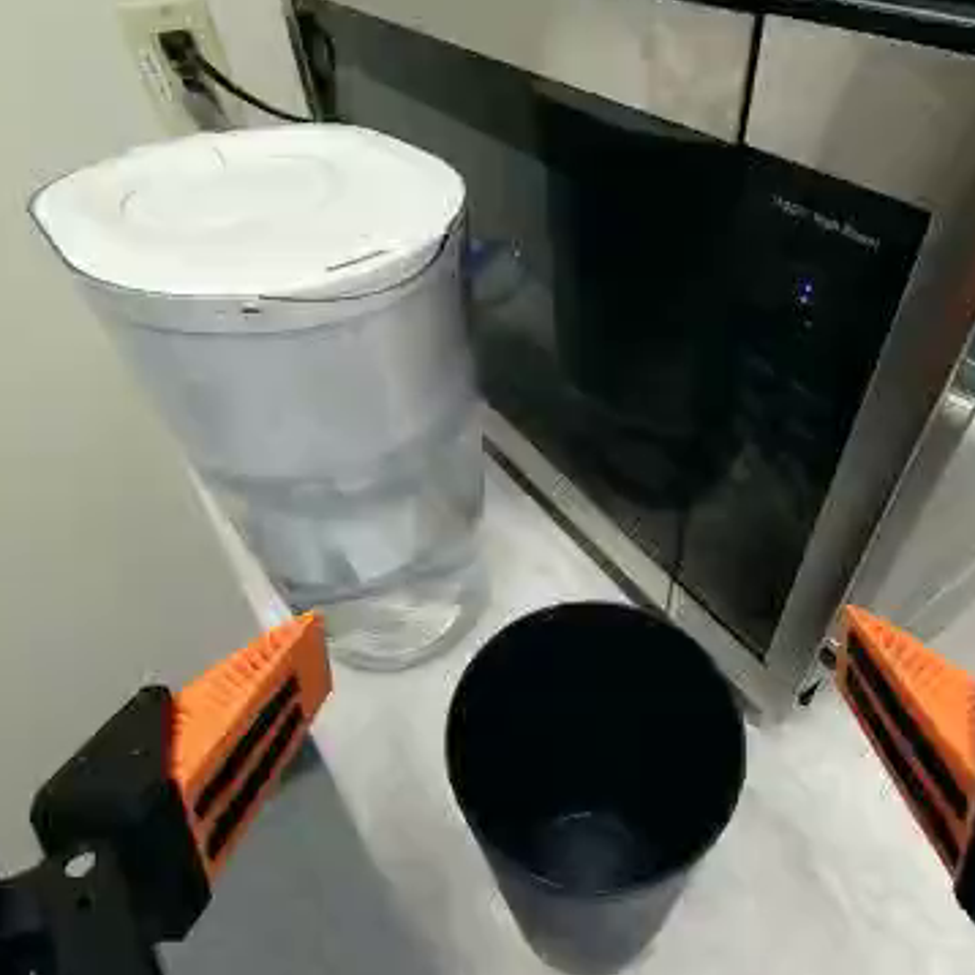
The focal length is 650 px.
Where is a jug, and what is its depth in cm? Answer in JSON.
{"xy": [322, 401], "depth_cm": 23.2}
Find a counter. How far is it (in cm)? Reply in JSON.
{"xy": [840, 927], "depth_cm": 29.0}
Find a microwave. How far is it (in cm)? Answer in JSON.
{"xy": [772, 300], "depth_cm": 21.5}
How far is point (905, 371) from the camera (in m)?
0.187
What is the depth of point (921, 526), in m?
0.250
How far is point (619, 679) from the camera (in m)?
0.242
